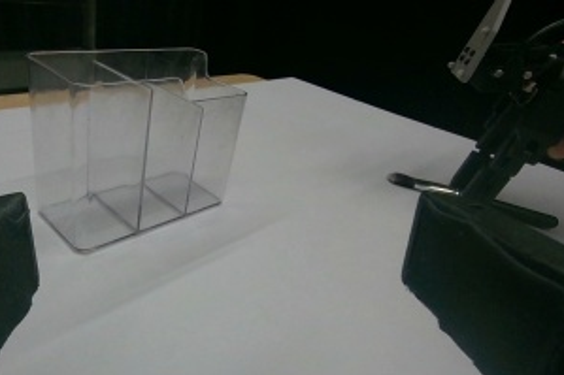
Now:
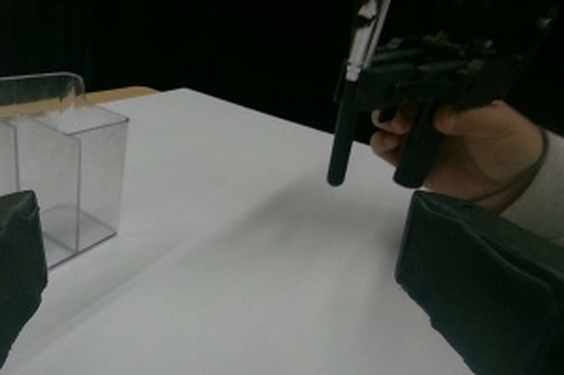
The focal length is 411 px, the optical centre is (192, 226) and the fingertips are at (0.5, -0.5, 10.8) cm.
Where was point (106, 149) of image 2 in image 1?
[223, 121]
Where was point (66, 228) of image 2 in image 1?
[178, 192]
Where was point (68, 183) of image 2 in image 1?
[187, 149]
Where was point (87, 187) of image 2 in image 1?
[202, 156]
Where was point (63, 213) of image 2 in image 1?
[176, 179]
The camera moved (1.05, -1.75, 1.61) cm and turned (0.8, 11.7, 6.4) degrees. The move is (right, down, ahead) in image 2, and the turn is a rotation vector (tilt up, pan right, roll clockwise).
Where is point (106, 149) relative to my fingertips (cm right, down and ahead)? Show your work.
Same point in image 1: (223, 121)
Lens distortion: small
Corrected for the turn = (223, 121) rotated by (-0.8, -11.7, -6.4) degrees = (127, 128)
Parallax in x = 127 − 106 = 21 px
Pixels from centre = 127 − 192 = -65 px
Depth = (focal length × move right − pixels from centre × move ahead) / parallax = (411 × 1.05 − (-65) × 1.61) / 21 = (431.55 − (-104.65)) / 21 = 536.2 / 21 = 25.5 cm
Right of the camera = (x − centre x) × depth / focal length = (106 − 192) × 25.5 / 411 = -5.3 cm
Down from the camera = (y − centre y) × depth / focal length = (149 − 226) × 25.5 / 411 = -4.8 cm
Offset = (right, down, depth) − fingertips = (-5.3, -4.8, 25.5) − (0.5, -0.5, 10.8) = (-5.8, -4.3, 14.7) cm
Between the fingers? no
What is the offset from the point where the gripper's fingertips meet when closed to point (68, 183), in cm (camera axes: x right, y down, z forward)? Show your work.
Same point in image 1: (187, 149)
Lens distortion: small
Corrected for the turn = (187, 149) rotated by (-0.8, -11.7, -6.4) degrees = (93, 159)
Parallax in x = 93 − 68 = 25 px
Pixels from centre = 93 − 192 = -99 px
Depth = (focal length × move right − pixels from centre × move ahead) / parallax = (411 × 1.05 − (-99) × 1.61) / 25 = (431.55 − (-159.39)) / 25 = 590.94 / 25 = 23.6 cm
Right of the camera = (x − centre x) × depth / focal length = (68 − 192) × 23.6 / 411 = -7.1 cm
Down from the camera = (y − centre y) × depth / focal length = (183 − 226) × 23.6 / 411 = -2.5 cm
Offset = (right, down, depth) − fingertips = (-7.1, -2.5, 23.6) − (0.5, -0.5, 10.8) = (-7.6, -2.0, 12.8) cm
Between the fingers? no
